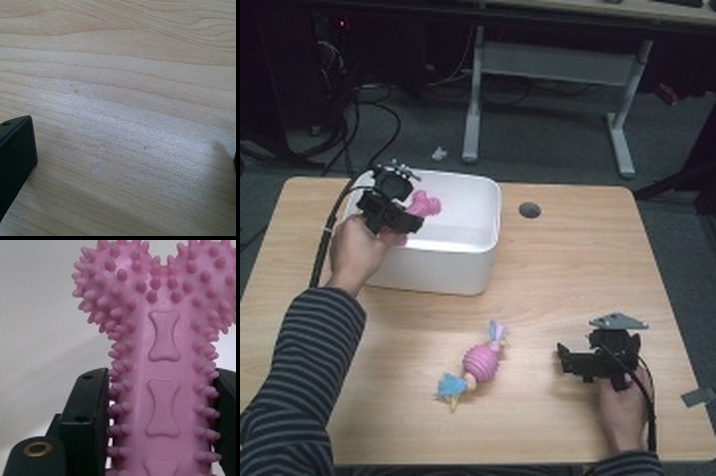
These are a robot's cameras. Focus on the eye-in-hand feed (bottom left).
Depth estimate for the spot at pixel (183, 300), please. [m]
0.095 m
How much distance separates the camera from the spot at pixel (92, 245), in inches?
7.5 in
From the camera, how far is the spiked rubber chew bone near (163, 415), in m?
0.083 m
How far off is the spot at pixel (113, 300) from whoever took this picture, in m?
0.097 m
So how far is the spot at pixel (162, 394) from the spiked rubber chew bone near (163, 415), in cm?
0.6 cm
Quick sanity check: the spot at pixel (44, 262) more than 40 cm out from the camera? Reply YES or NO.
NO
